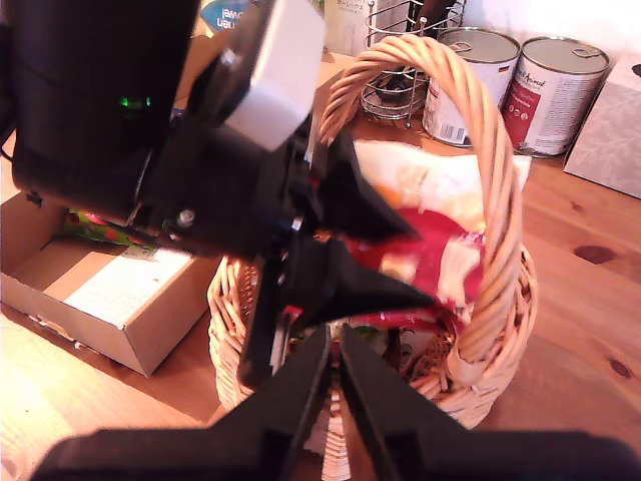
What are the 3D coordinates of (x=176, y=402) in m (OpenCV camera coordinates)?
(-0.117, 0.124, 0.354)

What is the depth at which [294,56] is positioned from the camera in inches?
5.63

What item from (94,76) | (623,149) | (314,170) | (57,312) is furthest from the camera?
(623,149)

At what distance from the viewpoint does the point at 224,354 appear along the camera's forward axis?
0.860ft

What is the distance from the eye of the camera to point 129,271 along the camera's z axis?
439 millimetres

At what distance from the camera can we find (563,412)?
0.35 meters

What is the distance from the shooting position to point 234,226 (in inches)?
7.72

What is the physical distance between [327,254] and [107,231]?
1.078 ft

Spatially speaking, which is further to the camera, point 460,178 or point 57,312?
point 57,312

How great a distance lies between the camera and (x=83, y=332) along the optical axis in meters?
0.35

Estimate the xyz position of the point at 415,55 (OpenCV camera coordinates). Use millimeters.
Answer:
(39, -84, 204)

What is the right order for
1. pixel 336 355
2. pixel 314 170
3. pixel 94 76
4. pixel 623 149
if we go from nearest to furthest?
1. pixel 336 355
2. pixel 94 76
3. pixel 314 170
4. pixel 623 149

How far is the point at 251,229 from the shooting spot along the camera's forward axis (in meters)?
0.20

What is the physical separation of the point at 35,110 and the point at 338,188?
13.8 centimetres

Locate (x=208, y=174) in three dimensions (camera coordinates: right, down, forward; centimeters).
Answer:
(-4.9, -2.8, 18.8)

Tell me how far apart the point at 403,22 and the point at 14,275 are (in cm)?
52.6

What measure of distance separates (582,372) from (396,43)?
1.018ft

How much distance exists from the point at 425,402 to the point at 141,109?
0.14 m

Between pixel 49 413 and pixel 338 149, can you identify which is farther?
pixel 49 413

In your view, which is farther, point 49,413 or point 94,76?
point 49,413

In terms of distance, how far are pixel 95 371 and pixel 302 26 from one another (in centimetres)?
33.6

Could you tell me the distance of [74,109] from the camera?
152 mm

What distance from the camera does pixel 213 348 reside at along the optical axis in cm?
28.1
